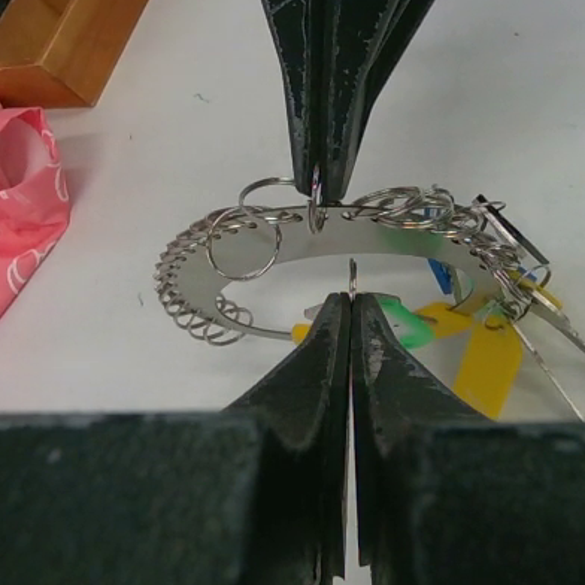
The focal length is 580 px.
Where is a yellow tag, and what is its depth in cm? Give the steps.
Location: (493, 351)
Endpoints: (464, 353), (515, 375)
Apparent span = sqrt((515 - 464)^2 + (375 - 353)^2) = 56 px
Physical span: about 2.0 cm
Distance = focal length * physical span / apparent span = 580 * 2.0 / 56 = 20.7 cm
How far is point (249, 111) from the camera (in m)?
0.348
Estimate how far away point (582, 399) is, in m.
0.207
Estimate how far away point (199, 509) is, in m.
0.030
